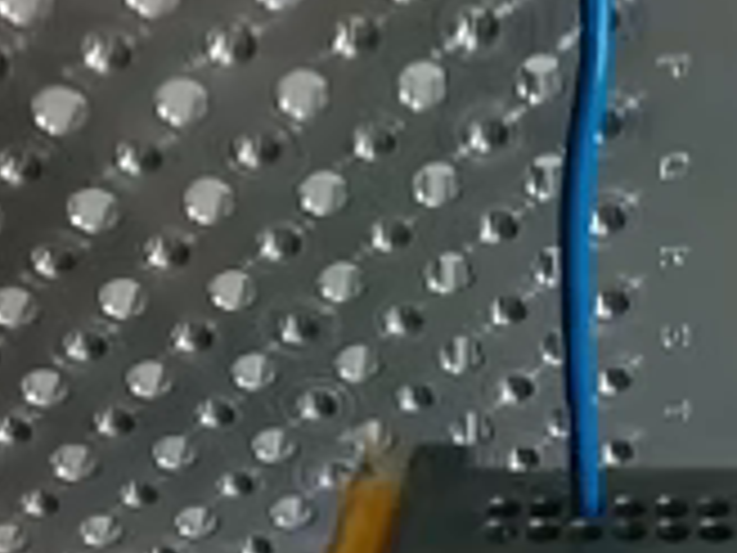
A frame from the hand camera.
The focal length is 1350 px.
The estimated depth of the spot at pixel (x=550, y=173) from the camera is 9.5 inches.
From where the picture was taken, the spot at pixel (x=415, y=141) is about 9.4 inches away.
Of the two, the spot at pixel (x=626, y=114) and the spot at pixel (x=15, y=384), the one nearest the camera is the spot at pixel (x=626, y=114).
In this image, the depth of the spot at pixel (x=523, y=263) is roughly 9.9 inches.
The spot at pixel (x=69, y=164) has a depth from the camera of 9.7 inches.
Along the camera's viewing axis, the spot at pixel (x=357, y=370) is 10.7 inches out.
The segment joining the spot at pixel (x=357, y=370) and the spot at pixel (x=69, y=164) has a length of 2.6 inches.
